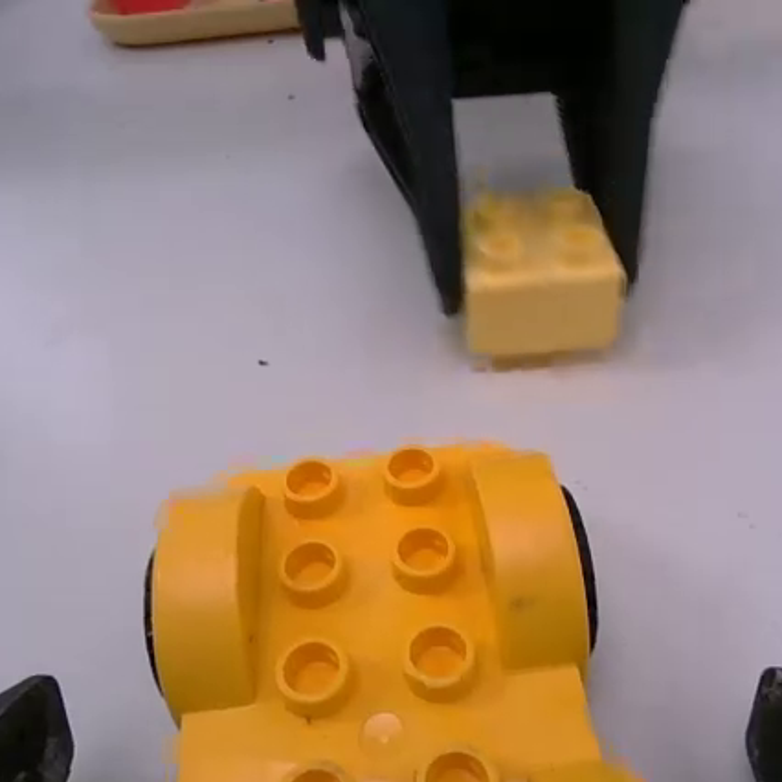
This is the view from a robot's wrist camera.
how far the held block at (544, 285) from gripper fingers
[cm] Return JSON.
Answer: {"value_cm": 9.2}
